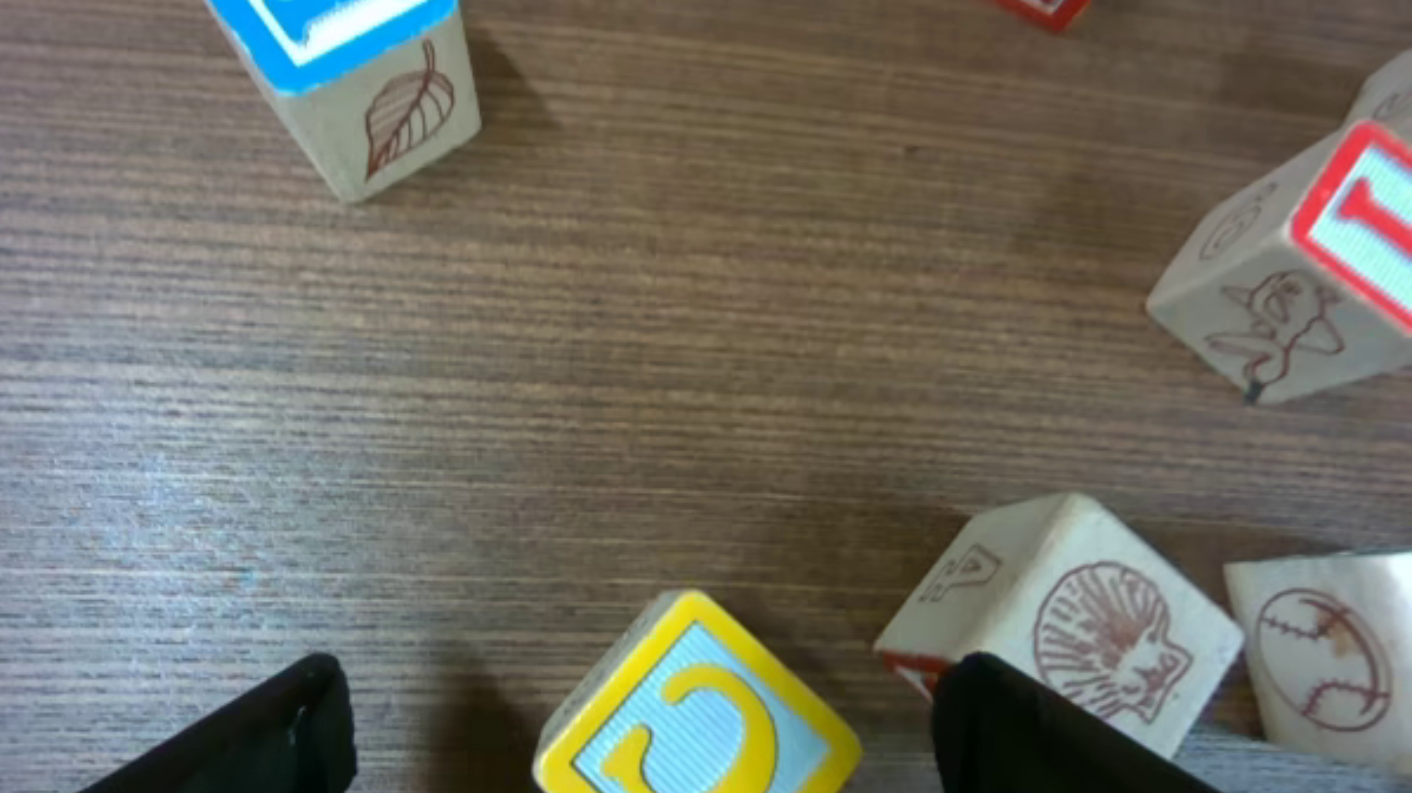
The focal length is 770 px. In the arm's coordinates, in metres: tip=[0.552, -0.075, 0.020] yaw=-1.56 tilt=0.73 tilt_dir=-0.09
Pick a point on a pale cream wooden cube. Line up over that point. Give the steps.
Pale cream wooden cube: at (1321, 607)
Where the gripper would land: (651, 695)
Offset right in the picture: about 0.104 m
Offset up in the picture: about 0.012 m
Picture right, in the arm's axes = (cos(yaw), sin(yaw)) = (cos(-1.56), sin(-1.56)) = (0.011, -1.000)
Picture up, in the arm's axes = (-sin(yaw), cos(yaw)) = (1.000, 0.011)
Move = offset right * picture right + offset up * picture up = 0.104 * (0.011, -1.000) + 0.012 * (1.000, 0.011) = (0.013, -0.104) m
New position = tip + move = (0.552, -0.075) + (0.013, -0.104) = (0.565, -0.179) m
Length of the move = sqrt(0.013^2 + (-0.104)^2) = 0.105 m
Lined up already (within 0.02 m)? 0.105 >= 0.02, so no
